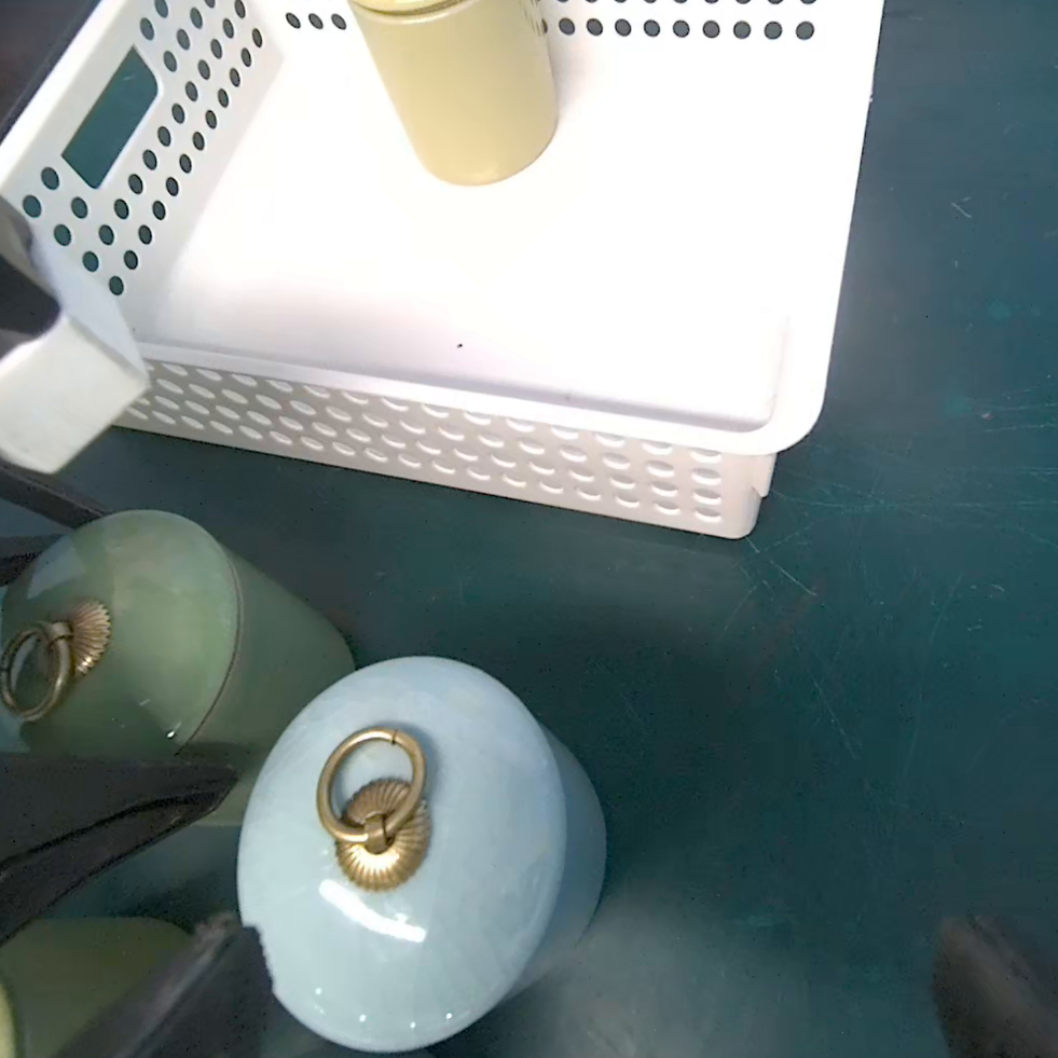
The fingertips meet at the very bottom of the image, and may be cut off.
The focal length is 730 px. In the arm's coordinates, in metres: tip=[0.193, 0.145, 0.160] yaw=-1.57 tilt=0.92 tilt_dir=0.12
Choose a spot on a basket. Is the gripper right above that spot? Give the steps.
Basket: pixel (561, 337)
Going straight down, the gripper lands at: (663, 953)
Gap right in the picture ≈ -0.038 m
Gap up in the picture ≈ 0.233 m
Picture right, in the arm's axes = (cos(yaw), sin(yaw)) = (cos(-1.57), sin(-1.57)) = (0.001, -1.000)
Picture up, in the arm's axes = (-sin(yaw), cos(yaw)) = (1.000, 0.001)
Move = gap right · picture right + gap up · picture up = -0.038 · (0.001, -1.000) + 0.233 · (1.000, 0.001) = (0.233, 0.038) m
Goal = tip + move = (0.193, 0.145) + (0.233, 0.038) = (0.426, 0.183) m
Distance to move = √(0.233² + 0.038²) = 0.236 m
Lined up (within 0.02 m)? 0.236 ≥ 0.02, so no
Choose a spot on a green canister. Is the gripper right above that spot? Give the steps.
Green canister: pixel (151, 651)
Going straight down, the gripper lands at: (663, 953)
Gap right in the picture ≈ -0.134 m
Gap up in the picture ≈ 0.069 m
Picture right, in the arm's axes = (cos(yaw), sin(yaw)) = (cos(-1.57), sin(-1.57)) = (0.001, -1.000)
Picture up, in the arm's axes = (-sin(yaw), cos(yaw)) = (1.000, 0.001)
Move = gap right · picture right + gap up · picture up = -0.134 · (0.001, -1.000) + 0.069 · (1.000, 0.001) = (0.069, 0.134) m
Goal = tip + move = (0.193, 0.145) + (0.069, 0.134) = (0.262, 0.279) m
Distance to move = √(0.069² + 0.134²) = 0.151 m
Lined up (within 0.02 m)? 0.151 ≥ 0.02, so no
